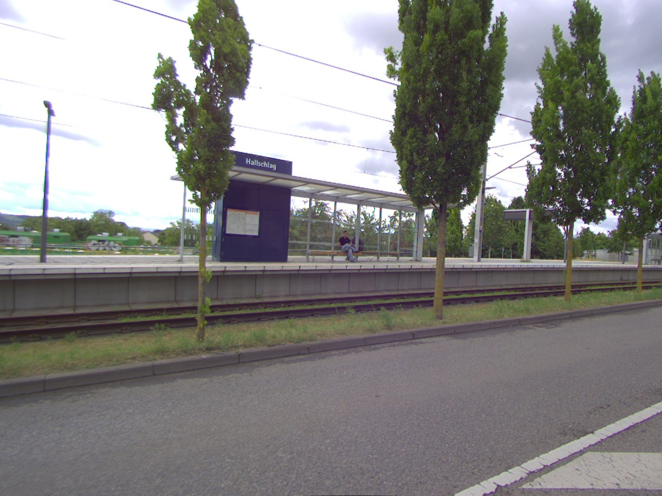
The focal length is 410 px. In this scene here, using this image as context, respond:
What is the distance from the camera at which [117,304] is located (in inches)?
418

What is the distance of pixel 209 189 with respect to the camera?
6764 millimetres

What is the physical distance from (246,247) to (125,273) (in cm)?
420

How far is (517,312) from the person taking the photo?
844 centimetres

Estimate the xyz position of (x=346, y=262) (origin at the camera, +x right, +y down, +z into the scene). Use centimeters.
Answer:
(53, 49, 1418)

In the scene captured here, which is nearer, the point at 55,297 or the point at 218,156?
the point at 218,156

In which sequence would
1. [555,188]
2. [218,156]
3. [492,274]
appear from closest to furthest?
[218,156] < [555,188] < [492,274]

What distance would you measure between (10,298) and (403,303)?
10.2 metres

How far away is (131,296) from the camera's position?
11501 millimetres

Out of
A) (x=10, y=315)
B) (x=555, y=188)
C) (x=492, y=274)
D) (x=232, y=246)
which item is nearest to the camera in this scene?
(x=10, y=315)

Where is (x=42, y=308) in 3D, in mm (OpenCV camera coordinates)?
(-6814, 1386, 10046)

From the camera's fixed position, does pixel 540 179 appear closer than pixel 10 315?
No

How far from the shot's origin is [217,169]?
6.60 meters

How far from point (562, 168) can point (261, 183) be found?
9831mm

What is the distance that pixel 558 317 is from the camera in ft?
28.6

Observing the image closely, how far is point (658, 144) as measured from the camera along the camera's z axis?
1461 cm

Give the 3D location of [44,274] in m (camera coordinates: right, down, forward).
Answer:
(-6.81, 0.61, 10.12)

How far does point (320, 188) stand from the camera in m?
16.6

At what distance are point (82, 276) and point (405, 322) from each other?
859cm

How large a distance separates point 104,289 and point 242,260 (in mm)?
3749

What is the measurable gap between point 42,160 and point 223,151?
8.13 metres

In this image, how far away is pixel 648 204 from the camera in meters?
15.5

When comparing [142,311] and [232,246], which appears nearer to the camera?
[142,311]
